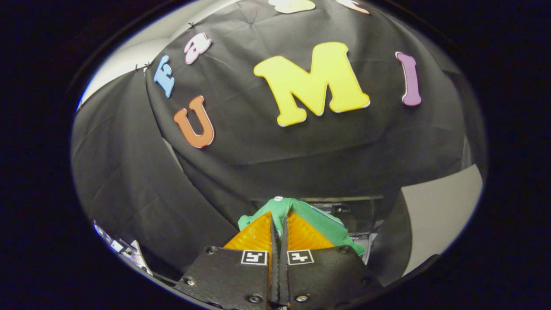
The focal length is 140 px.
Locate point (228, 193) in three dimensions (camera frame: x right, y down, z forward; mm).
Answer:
(-326, 302, 893)

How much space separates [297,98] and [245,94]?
0.21 meters

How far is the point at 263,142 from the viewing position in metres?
0.64

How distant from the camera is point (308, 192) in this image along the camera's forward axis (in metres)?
0.71

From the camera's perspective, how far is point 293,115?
0.53 m

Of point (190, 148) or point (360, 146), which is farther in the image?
point (190, 148)

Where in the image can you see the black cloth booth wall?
[128,181]

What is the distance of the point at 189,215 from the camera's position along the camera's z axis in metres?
0.56

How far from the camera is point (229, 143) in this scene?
680 millimetres

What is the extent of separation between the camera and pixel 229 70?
45.9cm

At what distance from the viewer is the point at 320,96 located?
1.488ft

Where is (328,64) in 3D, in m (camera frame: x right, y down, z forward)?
(0.186, -0.374, 0.371)

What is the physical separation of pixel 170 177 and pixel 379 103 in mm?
994

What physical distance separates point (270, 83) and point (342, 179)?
0.59 meters

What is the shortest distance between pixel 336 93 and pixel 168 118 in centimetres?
92.7

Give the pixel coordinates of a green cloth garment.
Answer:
(318, 218)

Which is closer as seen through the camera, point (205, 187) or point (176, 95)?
point (176, 95)

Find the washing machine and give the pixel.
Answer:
(355,209)

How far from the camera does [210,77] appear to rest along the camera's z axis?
0.49m

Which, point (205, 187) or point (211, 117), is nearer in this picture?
point (211, 117)
